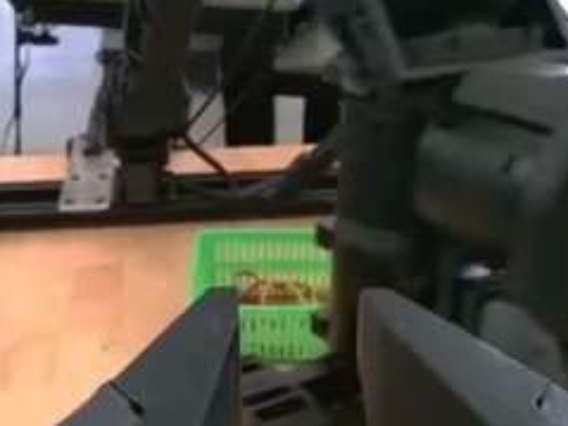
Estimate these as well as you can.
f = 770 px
Query: Checking: how far is the spot at pixel (260, 74) from my camera right now? Answer in a sentence.
Result: In this image, the depth of the spot at pixel (260, 74) is roughly 1024 millimetres.
Query: Guess how far the table @ (22, 315) is from the lens. Answer in a sentence.
Result: The table @ (22, 315) sits 612 millimetres from the camera.
Query: Depth estimate for the spot at pixel (274, 412), please. Answer in a sentence.
Result: The spot at pixel (274, 412) is at a depth of 285 millimetres.
Query: Estimate how far from the lens the spot at pixel (181, 343) is. Answer in a sentence.
Result: The estimated depth of the spot at pixel (181, 343) from the camera is 86 millimetres.
